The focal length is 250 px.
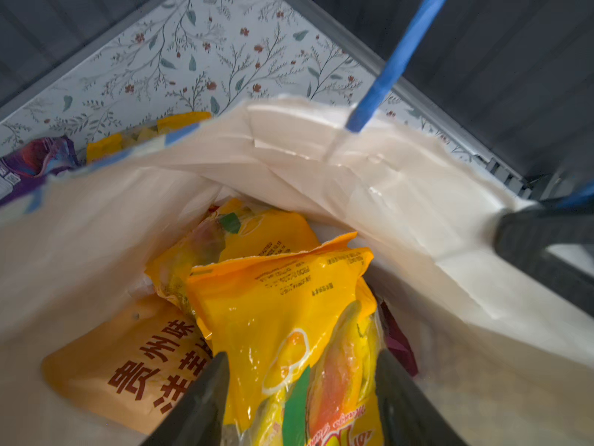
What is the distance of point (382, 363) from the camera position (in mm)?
86

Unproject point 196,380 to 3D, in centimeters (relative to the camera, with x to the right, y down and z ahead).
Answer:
(-3.1, 4.6, 7.8)

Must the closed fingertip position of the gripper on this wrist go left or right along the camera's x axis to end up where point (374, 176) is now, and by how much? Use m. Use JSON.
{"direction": "right", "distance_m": 0.033}

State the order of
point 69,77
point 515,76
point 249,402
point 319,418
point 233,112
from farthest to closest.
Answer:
1. point 69,77
2. point 515,76
3. point 319,418
4. point 249,402
5. point 233,112

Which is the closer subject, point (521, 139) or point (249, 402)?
point (249, 402)

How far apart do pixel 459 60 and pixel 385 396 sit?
1.661 ft

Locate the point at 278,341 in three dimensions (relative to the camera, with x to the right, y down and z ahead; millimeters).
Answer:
(-10, 60, 136)

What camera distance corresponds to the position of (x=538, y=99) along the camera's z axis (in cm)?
36.7

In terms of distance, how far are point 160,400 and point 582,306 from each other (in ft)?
0.806

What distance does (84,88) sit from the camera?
15.75 inches

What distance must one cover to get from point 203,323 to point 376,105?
0.125 metres

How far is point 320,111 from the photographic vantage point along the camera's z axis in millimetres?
85

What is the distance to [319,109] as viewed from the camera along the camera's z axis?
8.5cm

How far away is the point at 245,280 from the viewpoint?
0.145 meters

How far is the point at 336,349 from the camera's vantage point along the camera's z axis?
0.162 m

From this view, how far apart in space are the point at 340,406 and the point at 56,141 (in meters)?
0.440

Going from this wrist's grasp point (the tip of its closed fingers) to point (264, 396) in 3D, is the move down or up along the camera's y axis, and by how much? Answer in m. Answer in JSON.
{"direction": "down", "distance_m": 0.032}

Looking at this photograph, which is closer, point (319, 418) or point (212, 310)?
point (212, 310)

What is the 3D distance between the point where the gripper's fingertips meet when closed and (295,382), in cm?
5.7

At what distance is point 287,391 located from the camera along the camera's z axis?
13.7cm

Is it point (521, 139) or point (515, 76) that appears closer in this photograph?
point (515, 76)

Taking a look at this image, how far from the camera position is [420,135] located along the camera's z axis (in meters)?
0.083

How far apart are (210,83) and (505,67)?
0.461 meters

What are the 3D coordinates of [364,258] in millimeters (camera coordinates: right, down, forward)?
(46, 22, 167)

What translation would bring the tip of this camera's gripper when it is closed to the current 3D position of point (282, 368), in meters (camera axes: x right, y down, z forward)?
(-0.009, 0.021, 0.039)

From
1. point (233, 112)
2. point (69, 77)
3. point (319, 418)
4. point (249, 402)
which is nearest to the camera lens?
point (233, 112)

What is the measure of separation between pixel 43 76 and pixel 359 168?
582 millimetres
